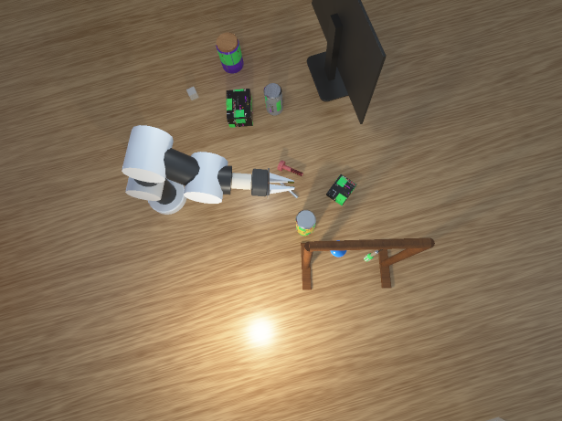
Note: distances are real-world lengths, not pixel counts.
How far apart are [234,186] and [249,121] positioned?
0.44 metres

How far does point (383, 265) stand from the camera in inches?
45.17

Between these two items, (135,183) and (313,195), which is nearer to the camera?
(135,183)

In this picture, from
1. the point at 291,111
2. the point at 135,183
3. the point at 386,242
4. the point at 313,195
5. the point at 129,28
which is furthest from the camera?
the point at 129,28

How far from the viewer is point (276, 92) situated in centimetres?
123.6

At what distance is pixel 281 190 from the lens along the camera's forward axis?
0.98 m

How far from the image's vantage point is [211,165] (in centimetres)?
92.8

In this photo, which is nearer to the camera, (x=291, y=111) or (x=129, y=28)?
(x=291, y=111)

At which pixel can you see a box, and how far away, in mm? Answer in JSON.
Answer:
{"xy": [239, 108], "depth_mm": 1293}

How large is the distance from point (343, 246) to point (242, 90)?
2.686 ft

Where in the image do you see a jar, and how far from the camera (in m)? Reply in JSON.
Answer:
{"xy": [229, 52], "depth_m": 1.294}

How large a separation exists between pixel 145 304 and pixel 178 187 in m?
0.43

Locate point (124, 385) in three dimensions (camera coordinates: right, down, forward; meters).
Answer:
(-0.513, 0.576, 1.118)

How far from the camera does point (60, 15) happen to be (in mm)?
1540

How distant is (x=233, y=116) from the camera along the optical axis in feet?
4.21

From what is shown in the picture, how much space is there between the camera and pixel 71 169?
52.56 inches

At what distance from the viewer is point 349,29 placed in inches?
41.94

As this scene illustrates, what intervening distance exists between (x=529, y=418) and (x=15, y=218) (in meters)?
1.87

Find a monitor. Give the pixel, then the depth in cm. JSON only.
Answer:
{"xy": [346, 51], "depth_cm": 114.6}

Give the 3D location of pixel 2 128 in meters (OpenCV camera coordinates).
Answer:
(-1.148, -0.339, 1.401)
